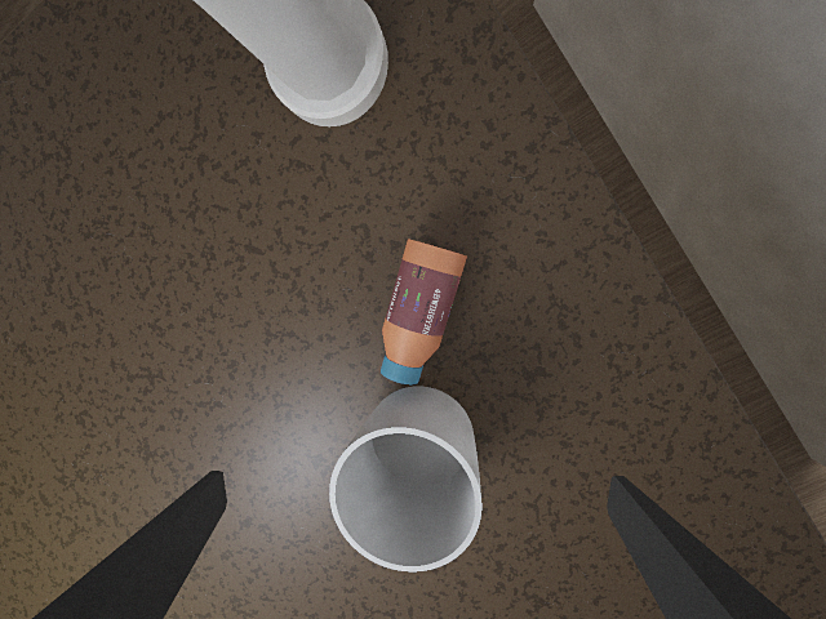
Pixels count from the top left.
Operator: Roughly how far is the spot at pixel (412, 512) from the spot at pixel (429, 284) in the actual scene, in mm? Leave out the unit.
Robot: 172
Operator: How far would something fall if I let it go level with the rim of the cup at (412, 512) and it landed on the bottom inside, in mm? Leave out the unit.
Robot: 84
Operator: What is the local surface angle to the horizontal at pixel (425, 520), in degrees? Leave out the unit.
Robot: 88
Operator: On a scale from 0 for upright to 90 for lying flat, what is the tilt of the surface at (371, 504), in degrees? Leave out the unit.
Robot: 2
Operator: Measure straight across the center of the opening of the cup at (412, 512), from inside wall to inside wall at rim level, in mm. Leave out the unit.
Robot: 86
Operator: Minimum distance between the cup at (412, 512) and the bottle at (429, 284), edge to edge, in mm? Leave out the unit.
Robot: 9
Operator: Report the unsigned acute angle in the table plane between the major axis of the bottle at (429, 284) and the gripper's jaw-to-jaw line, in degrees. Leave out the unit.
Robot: 74
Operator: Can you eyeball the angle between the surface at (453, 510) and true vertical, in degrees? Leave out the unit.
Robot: 2
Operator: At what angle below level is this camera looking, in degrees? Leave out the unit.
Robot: 80
